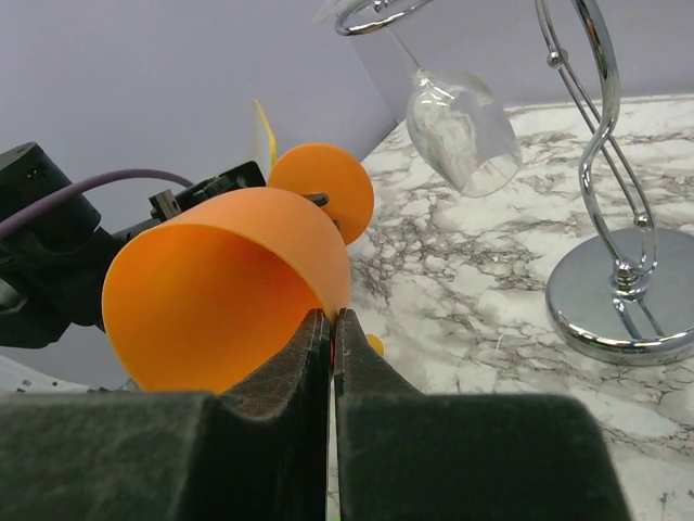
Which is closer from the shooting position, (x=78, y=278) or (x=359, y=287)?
(x=78, y=278)

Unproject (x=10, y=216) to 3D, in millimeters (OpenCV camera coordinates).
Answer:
(-201, -28, 248)

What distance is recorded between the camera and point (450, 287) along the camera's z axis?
0.523 metres

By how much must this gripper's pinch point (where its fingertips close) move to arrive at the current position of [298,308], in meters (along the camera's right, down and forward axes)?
(-0.017, 0.000, 0.039)

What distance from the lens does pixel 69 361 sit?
2.447 feet

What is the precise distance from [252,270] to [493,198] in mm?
480

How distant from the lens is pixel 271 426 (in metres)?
0.044

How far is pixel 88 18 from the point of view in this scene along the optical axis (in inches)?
25.79

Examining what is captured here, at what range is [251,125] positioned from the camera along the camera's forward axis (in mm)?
830

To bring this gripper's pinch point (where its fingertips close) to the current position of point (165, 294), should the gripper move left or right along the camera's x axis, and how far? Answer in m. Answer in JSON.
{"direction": "left", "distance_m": 0.065}

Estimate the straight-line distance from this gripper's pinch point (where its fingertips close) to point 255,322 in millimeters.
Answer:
51

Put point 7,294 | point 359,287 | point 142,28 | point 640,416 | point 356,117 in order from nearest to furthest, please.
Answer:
point 7,294
point 640,416
point 359,287
point 142,28
point 356,117

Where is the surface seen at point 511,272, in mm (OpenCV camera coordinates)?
(184, 11, 486)

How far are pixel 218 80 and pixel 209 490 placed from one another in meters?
0.858

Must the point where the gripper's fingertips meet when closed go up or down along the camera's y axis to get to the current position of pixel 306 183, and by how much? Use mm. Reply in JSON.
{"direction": "up", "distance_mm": 72}

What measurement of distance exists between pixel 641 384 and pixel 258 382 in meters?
0.362

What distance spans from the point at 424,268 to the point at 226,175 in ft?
1.018

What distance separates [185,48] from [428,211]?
1.679 ft

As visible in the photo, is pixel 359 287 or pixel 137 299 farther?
pixel 359 287

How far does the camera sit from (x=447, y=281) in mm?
532

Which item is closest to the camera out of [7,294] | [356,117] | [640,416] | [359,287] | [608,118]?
[608,118]

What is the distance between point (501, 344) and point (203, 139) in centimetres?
63.8

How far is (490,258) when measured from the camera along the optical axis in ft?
1.704

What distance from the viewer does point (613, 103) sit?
0.242 meters

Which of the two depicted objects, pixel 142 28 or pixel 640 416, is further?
pixel 142 28

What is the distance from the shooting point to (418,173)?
0.761 meters

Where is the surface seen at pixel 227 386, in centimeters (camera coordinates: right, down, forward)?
(-4.8, 4.8, 16.4)
